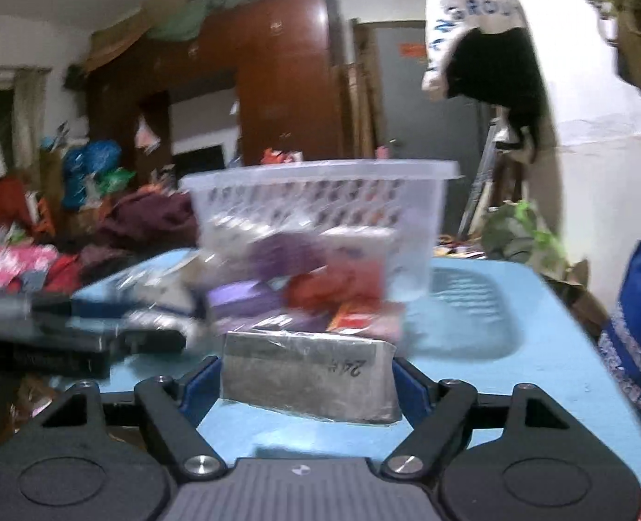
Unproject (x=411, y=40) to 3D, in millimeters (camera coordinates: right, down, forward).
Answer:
(758, -1809, 2362)

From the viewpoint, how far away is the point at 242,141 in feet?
8.696

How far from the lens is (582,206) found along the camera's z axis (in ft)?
2.800

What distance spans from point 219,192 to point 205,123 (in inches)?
128.65

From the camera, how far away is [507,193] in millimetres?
1549

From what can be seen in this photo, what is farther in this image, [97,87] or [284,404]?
[97,87]

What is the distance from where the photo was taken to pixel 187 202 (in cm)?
121.5

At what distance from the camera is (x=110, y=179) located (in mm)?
2770

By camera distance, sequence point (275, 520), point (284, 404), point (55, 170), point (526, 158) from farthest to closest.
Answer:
point (55, 170)
point (526, 158)
point (284, 404)
point (275, 520)

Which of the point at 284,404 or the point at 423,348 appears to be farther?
the point at 423,348

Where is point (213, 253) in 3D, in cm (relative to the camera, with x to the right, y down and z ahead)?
(-10.0, -0.7, 31.5)

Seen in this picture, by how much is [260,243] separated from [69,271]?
1.113m

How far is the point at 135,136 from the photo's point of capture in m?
2.903

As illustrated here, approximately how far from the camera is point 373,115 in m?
2.732

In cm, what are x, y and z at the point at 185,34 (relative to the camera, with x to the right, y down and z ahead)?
(-118.3, -207.2, 248.4)

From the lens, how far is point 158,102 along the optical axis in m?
3.051

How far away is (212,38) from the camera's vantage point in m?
2.450

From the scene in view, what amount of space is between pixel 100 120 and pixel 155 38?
1.089 meters

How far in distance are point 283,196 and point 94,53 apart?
4187 mm

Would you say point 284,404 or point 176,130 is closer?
point 284,404

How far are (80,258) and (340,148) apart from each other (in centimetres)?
194.6

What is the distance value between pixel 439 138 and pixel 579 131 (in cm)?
185.0

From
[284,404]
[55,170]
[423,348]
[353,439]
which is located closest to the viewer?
[284,404]
